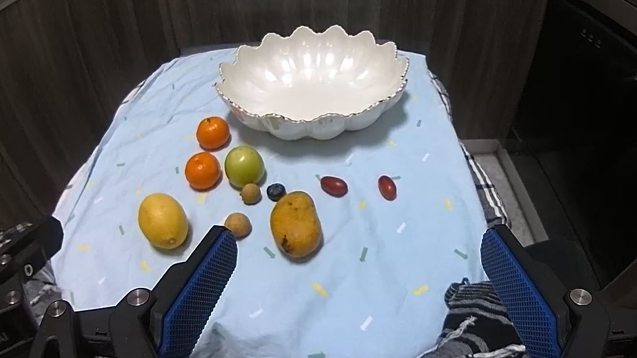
width (the mango) - 0.049 metres.
farther target (the mango, the white scalloped bowl) - The white scalloped bowl.
range to the striped towel - 0.210 metres.
viewer distance to the lemon - 0.274 metres.
